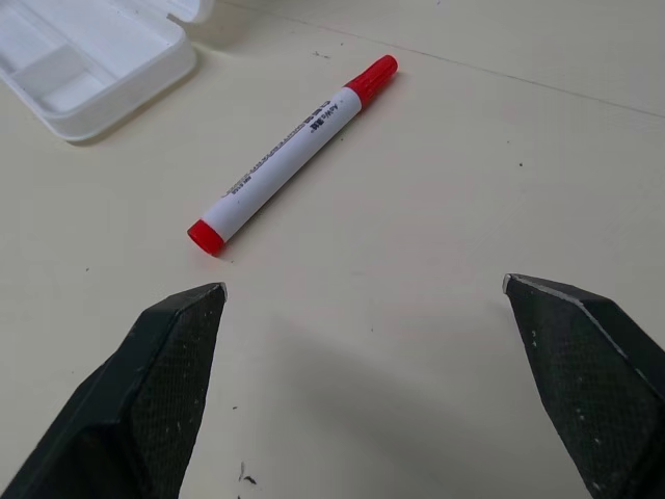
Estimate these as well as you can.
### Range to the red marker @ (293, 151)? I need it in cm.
That's 17.4 centimeters.

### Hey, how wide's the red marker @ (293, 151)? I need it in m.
Approximately 0.014 meters.

